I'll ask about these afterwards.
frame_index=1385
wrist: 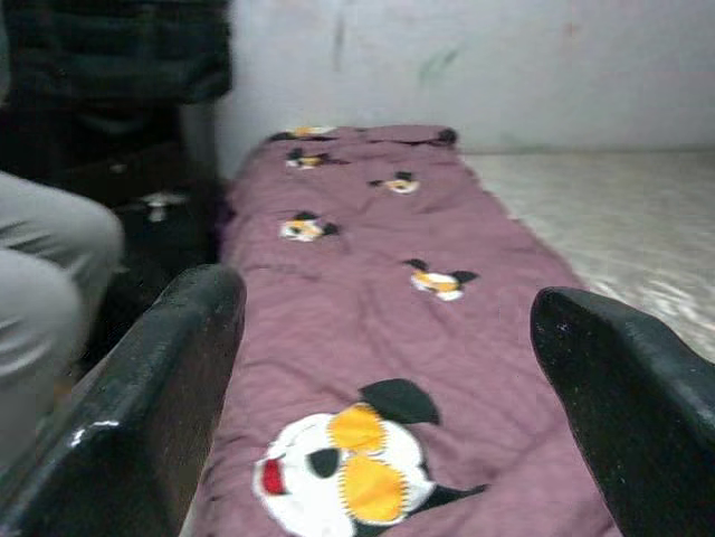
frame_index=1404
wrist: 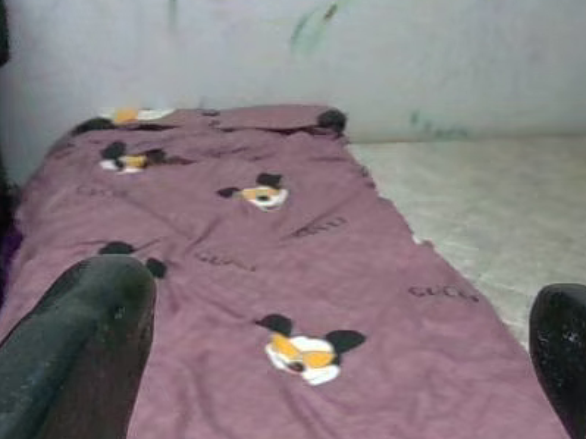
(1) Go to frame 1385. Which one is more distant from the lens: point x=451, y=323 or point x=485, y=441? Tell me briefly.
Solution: My answer is point x=451, y=323.
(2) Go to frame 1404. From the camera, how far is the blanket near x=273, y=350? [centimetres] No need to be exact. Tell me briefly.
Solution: That's 68 centimetres.
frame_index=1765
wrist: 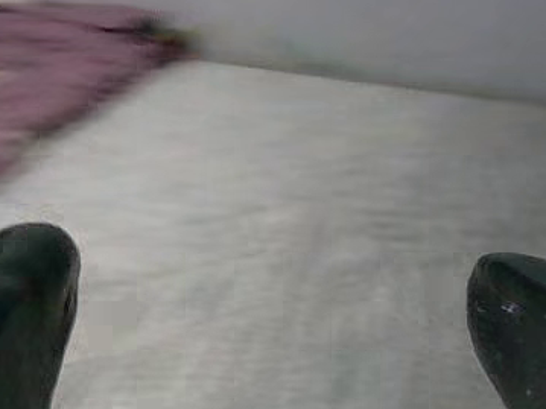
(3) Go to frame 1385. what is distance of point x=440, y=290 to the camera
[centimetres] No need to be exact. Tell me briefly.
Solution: I'd estimate 77 centimetres.
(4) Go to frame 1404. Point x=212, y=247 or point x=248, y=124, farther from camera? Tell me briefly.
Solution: The farther one is point x=248, y=124.
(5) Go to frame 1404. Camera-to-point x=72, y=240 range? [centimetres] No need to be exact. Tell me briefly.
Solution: Roughly 90 centimetres.
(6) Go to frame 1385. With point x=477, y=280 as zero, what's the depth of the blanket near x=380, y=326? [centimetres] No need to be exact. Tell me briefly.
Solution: That's about -12 centimetres.
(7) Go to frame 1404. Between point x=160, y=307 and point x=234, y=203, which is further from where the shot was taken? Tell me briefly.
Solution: Point x=234, y=203 is more distant.
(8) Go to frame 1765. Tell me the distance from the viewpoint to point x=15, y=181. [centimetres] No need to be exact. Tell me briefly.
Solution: Depth: 86 centimetres.
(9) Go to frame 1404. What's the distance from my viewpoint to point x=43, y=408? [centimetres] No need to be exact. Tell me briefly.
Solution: Roughly 6 centimetres.
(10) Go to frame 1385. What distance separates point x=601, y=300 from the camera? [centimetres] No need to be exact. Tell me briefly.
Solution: The camera is 9 centimetres from point x=601, y=300.
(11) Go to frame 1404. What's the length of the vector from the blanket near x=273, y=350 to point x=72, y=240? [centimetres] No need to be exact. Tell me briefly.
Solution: My estimate is 40 centimetres.
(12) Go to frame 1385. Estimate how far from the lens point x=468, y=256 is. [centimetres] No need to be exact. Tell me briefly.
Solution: Approximately 87 centimetres.
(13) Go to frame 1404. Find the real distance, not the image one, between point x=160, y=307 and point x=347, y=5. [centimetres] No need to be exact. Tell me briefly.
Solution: Approximately 87 centimetres.
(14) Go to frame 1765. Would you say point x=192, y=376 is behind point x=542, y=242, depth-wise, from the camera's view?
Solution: no
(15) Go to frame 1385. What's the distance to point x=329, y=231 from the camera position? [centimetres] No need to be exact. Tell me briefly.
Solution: Somewhere near 95 centimetres.
